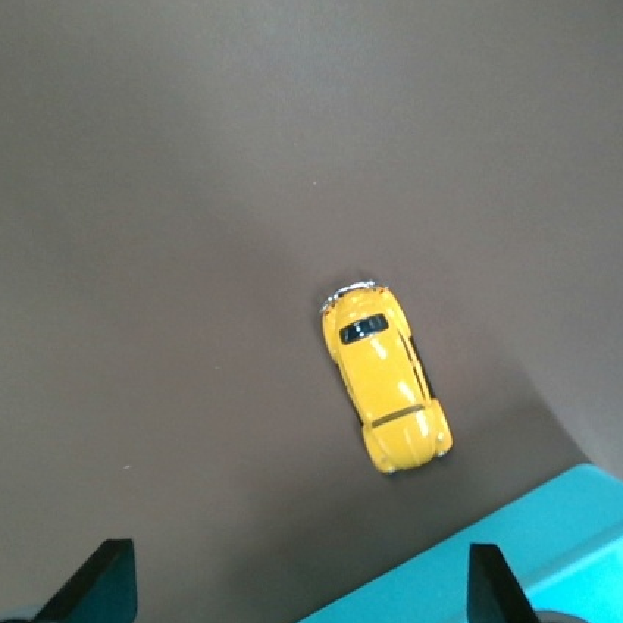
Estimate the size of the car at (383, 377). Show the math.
Real span: about 10.9 cm
Edges: (348, 285), (418, 466)
Apparent span = sqrt((418 - 348)^2 + (466 - 285)^2) = 194 px
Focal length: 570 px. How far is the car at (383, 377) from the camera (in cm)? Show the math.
Depth = focal length * real span / apparent span = 570 * 10.9 / 194 = 32.0 cm
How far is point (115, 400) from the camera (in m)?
0.342
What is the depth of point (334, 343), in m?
0.315
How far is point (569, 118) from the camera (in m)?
0.310
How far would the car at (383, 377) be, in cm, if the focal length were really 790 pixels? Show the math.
Depth = focal length * real span / apparent span = 790 * 10.9 / 194 = 44.4 cm
